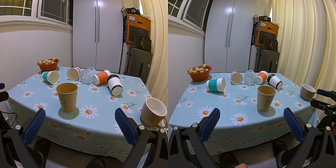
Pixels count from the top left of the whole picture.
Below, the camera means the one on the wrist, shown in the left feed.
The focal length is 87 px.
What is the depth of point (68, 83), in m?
0.298
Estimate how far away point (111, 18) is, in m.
1.191
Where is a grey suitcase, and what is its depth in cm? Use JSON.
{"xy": [139, 63], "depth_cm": 100.5}
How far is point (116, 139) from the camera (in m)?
0.214
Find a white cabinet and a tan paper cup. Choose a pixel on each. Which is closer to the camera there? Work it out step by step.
White cabinet: pixel (97, 31), depth ≈ 142.1 cm
Tan paper cup: pixel (67, 97), depth ≈ 25.3 cm
Depths: 25.3 < 142.1
Closer: tan paper cup
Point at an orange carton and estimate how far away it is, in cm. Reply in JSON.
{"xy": [138, 28], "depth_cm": 91.6}
